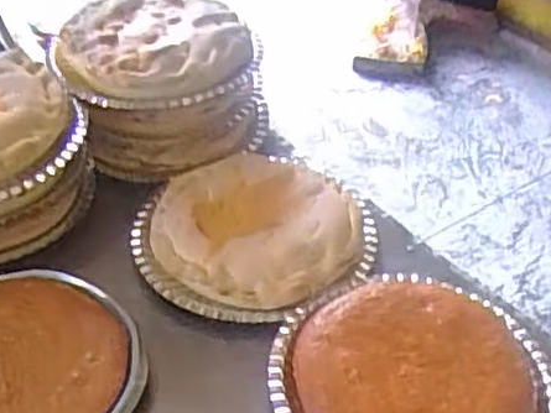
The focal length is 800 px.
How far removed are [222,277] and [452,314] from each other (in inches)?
7.58

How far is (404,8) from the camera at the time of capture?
2.685 metres

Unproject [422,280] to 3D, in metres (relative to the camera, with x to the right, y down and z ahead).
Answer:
(0.128, 0.064, 0.699)

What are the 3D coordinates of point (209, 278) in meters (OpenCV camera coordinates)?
(-0.056, 0.062, 0.681)

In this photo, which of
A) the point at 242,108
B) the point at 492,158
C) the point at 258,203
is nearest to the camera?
the point at 258,203

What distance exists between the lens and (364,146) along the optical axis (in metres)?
2.328

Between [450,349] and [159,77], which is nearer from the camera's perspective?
[450,349]

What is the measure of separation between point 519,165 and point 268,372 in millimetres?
1801

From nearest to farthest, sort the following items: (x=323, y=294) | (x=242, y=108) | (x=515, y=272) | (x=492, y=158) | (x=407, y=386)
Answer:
1. (x=407, y=386)
2. (x=323, y=294)
3. (x=242, y=108)
4. (x=515, y=272)
5. (x=492, y=158)

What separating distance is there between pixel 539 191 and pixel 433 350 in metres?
1.659

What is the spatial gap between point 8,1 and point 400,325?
3.155 feet

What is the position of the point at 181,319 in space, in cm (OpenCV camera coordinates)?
(-8.0, 9.6, 67.5)

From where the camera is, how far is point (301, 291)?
673 millimetres

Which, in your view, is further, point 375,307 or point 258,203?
point 258,203

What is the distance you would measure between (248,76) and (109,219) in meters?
0.205

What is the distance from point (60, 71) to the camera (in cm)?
80.2

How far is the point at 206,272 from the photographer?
2.246 feet

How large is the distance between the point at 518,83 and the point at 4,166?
79.98 inches

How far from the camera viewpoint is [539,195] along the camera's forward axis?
2.151 metres

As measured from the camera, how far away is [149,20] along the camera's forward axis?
83.7 centimetres

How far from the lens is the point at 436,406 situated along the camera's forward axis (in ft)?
1.895

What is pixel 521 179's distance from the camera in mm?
2206
